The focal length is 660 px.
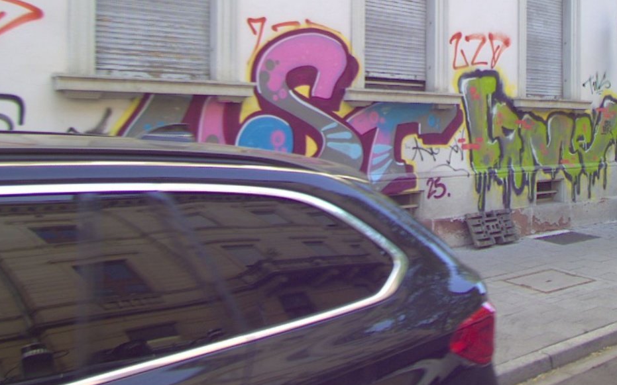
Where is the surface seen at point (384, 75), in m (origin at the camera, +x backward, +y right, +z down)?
(-7.23, 0.86, -1.26)

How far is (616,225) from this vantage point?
355 inches

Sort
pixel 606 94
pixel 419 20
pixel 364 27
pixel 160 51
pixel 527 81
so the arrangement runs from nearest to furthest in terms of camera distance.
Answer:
pixel 160 51
pixel 364 27
pixel 419 20
pixel 527 81
pixel 606 94

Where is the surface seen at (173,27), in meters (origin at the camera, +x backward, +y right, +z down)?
(-5.84, -1.18, -1.41)

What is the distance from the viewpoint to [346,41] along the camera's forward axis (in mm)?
6701

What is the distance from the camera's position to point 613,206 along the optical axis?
961cm

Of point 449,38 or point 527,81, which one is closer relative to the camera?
point 449,38

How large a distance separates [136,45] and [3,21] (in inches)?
40.5

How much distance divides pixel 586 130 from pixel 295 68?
16.6 feet

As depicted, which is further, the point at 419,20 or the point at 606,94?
the point at 606,94

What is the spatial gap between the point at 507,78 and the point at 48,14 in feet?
17.9

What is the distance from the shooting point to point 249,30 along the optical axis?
6.10 m

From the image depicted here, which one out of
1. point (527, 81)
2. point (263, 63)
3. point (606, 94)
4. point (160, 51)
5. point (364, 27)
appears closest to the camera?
point (160, 51)

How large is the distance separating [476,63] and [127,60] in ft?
13.8

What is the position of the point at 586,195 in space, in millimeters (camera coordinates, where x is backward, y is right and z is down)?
(-9246, 4038, 54)

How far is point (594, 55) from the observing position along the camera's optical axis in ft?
30.4

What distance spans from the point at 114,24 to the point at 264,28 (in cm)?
135

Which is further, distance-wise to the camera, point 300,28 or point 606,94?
point 606,94

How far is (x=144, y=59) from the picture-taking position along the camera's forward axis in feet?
18.8

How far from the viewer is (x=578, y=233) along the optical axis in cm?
849

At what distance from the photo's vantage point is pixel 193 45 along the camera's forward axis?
594cm

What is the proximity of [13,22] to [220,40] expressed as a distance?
1641 mm

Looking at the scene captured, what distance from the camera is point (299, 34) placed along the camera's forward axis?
21.0 ft
